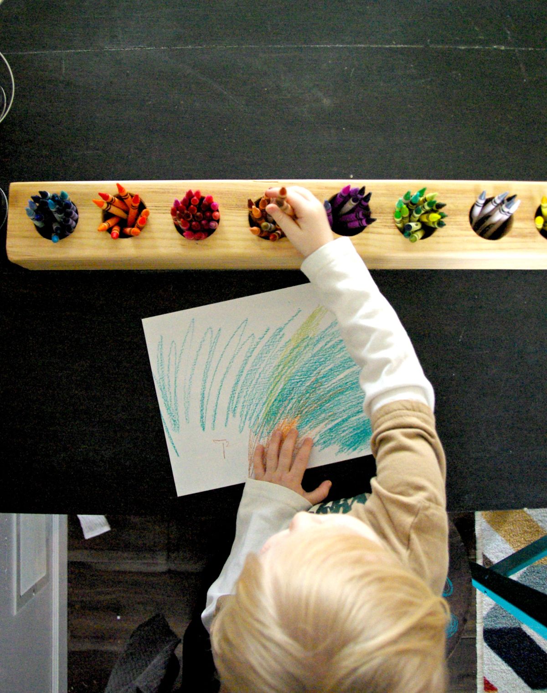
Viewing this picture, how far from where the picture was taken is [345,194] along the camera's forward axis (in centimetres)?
48

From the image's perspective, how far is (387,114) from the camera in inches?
22.5

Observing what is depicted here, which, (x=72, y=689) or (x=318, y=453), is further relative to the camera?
(x=72, y=689)

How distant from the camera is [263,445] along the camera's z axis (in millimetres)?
548

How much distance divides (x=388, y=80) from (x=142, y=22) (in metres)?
0.34

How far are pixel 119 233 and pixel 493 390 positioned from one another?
49 cm

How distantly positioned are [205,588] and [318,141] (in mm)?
648

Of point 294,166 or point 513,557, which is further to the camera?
point 513,557

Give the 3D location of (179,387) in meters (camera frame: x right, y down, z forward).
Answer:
(-0.12, 0.05, 0.55)

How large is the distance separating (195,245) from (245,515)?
0.32m

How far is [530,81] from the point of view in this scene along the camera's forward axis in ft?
1.90

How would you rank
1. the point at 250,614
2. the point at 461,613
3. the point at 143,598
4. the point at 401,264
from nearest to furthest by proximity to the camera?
the point at 250,614 → the point at 401,264 → the point at 461,613 → the point at 143,598

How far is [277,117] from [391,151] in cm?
15

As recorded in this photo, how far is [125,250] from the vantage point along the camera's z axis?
0.51 m

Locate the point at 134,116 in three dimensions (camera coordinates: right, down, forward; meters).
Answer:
(-0.18, -0.30, 0.58)

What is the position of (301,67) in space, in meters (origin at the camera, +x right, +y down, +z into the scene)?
(0.04, -0.37, 0.58)

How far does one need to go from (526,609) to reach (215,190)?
0.70 meters

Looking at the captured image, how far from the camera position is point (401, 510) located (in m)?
0.44

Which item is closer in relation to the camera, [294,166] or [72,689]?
[294,166]

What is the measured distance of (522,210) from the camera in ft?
1.67

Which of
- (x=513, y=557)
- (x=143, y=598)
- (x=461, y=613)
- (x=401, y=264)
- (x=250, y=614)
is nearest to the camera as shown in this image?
(x=250, y=614)

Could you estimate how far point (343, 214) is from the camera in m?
0.50

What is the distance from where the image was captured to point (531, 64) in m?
0.58
